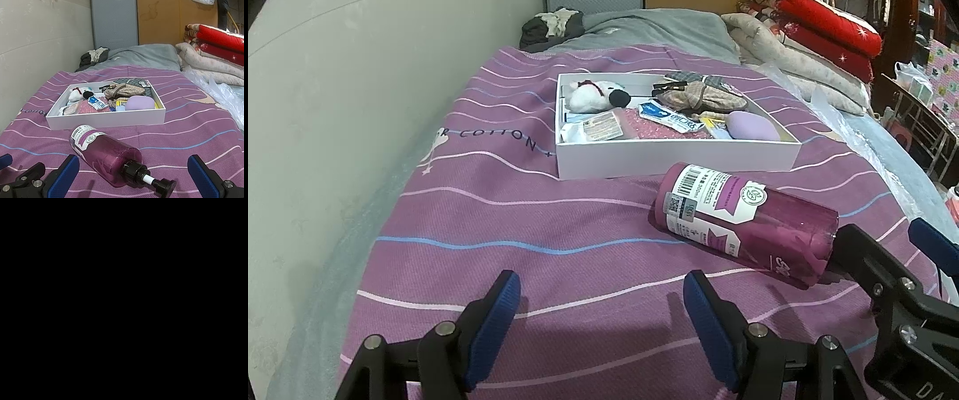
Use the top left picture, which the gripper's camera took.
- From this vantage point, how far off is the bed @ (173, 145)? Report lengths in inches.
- 8.1 in
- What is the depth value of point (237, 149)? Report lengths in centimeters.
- 14.5 cm
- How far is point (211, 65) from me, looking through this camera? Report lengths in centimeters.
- 67.4 cm
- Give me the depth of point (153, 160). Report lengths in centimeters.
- 17.5 cm
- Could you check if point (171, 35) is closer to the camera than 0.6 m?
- Nope
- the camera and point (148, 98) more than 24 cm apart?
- Yep
